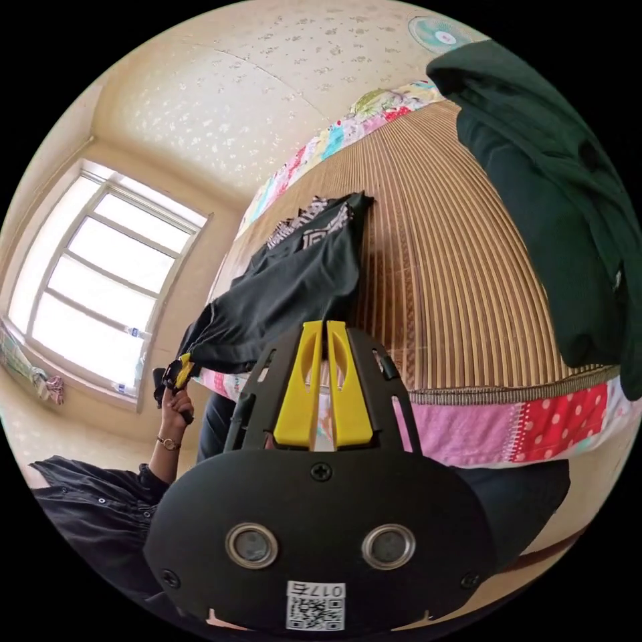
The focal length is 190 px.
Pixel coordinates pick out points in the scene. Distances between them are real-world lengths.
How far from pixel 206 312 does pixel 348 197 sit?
0.728 metres

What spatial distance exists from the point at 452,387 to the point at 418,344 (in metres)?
0.054

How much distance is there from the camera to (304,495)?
0.039 m

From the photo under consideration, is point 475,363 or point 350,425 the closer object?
point 350,425

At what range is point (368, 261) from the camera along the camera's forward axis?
0.261m

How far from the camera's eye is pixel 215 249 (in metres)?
1.538

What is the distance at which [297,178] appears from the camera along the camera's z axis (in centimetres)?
72.2

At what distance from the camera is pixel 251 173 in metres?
1.299

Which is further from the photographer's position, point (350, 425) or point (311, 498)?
point (350, 425)

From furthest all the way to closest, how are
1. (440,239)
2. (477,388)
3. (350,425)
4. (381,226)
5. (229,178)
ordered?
(229,178) > (381,226) > (440,239) > (477,388) > (350,425)

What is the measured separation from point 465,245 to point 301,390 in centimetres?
22.8

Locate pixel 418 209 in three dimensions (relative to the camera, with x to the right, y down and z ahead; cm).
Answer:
(14.3, -17.7, 22.4)

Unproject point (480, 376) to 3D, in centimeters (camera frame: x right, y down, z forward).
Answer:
(13.5, 4.0, 12.3)

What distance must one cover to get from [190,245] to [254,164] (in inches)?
36.80

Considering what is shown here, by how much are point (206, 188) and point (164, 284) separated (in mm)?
1083

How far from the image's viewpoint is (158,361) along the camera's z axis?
1166 millimetres

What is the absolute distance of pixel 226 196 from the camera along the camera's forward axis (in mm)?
1527

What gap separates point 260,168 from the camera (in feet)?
4.097

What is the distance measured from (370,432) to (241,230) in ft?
4.851

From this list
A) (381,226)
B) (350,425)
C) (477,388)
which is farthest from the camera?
(381,226)

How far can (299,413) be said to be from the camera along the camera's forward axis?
0.221 ft

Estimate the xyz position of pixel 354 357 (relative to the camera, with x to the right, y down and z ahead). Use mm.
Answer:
(17, 14, 92)
